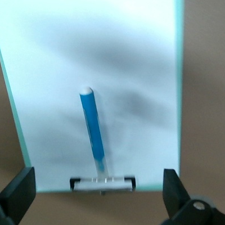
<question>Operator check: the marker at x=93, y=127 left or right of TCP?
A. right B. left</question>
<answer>B</answer>
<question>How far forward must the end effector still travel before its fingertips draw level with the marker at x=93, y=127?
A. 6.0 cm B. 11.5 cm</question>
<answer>B</answer>
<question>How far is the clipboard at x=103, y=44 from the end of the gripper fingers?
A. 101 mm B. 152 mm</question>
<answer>B</answer>
